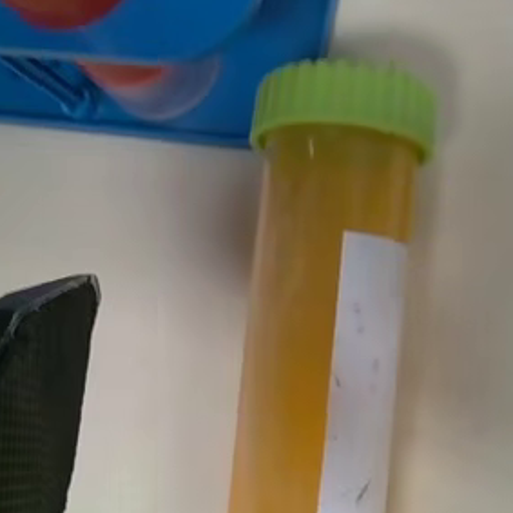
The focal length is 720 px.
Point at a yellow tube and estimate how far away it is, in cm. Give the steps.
Pixel: (307, 499)
Endpoints: (249, 327), (399, 338)
Size in pixels = √((399 − 249)² + (338 − 327)²) = 150 px
Actual size ≈ 2.8 cm
Distance = focal length × actual size / size in pixels = 720 × 2.8 / 150 = 13.4 cm
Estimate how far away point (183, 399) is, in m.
0.160
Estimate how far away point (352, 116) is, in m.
0.128
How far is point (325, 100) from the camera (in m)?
0.129
